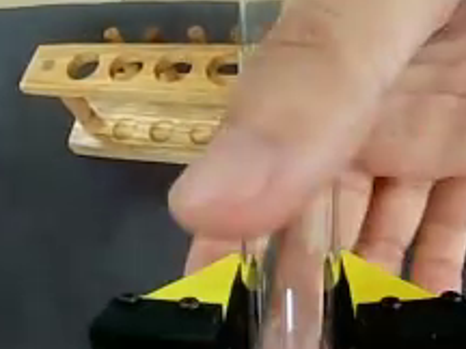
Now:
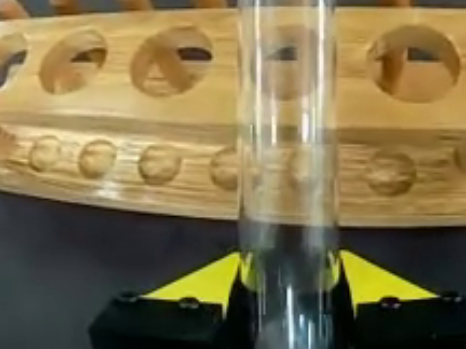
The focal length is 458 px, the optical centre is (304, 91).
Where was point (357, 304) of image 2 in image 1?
on the gripper
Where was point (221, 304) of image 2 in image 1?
on the gripper
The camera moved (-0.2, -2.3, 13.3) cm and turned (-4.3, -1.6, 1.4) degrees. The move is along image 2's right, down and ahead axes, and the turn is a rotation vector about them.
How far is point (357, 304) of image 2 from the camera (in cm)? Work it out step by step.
Same point in image 1: it moves with the camera, so can't triangulate
Depth ≈ 8.0 cm
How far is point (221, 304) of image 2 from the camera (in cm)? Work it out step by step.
Same point in image 1: it moves with the camera, so can't triangulate
Depth ≈ 8.1 cm
